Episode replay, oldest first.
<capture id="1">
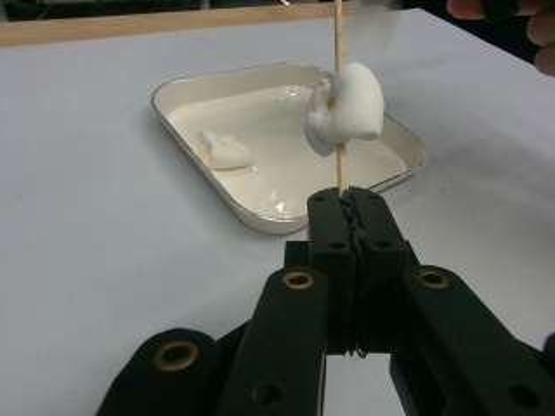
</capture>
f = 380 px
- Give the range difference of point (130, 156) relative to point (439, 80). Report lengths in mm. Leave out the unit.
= -153
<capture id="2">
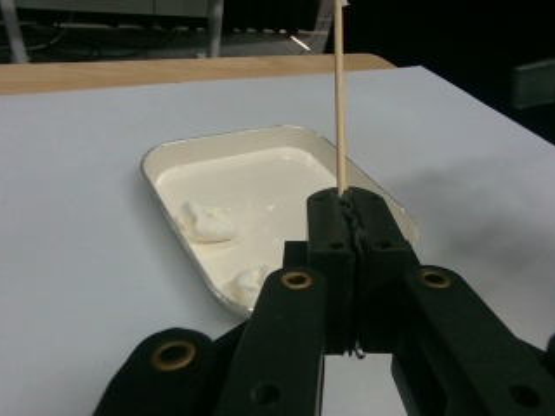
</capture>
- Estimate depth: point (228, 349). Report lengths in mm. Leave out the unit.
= 64
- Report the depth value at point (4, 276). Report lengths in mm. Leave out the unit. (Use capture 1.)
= 168
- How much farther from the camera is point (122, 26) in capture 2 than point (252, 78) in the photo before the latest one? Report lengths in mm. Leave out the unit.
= 1453
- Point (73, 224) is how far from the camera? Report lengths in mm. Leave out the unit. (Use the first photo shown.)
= 192
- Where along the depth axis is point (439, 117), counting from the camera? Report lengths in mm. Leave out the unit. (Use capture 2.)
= 446
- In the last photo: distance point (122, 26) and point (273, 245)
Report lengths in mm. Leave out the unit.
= 1873
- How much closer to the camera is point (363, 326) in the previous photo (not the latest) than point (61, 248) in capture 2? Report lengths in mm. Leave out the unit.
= 127
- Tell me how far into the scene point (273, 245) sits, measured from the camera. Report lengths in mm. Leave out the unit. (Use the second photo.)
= 236
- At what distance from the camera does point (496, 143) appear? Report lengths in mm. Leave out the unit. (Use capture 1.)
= 312
